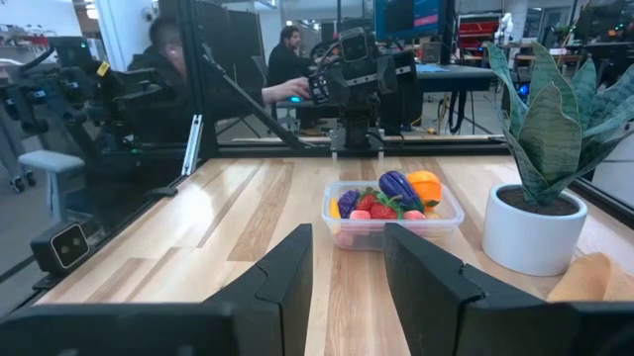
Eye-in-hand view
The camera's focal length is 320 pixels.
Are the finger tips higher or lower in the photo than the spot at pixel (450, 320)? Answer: Higher.
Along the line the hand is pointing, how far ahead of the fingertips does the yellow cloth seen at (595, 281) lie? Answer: Around 6.6 inches.
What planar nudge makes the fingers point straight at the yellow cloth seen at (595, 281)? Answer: 10.5 inches right; 6.0 inches down.
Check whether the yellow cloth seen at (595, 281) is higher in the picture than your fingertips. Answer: No.
